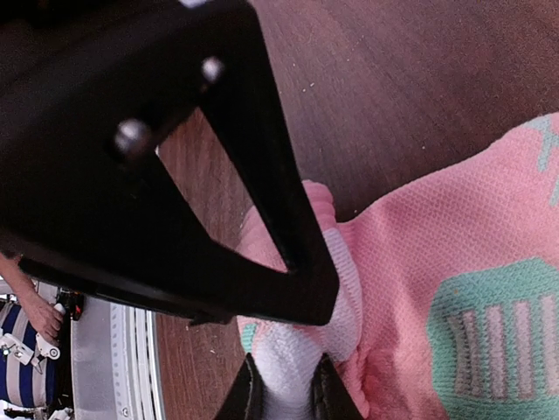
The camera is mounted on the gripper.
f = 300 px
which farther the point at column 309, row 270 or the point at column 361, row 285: the point at column 361, row 285
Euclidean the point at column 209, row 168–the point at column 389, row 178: 0.137 m
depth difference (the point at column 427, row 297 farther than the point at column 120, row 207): 0.046 m
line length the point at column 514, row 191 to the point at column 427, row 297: 0.039 m
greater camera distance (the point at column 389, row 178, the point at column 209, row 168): the point at column 209, row 168
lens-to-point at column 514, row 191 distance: 0.061 m
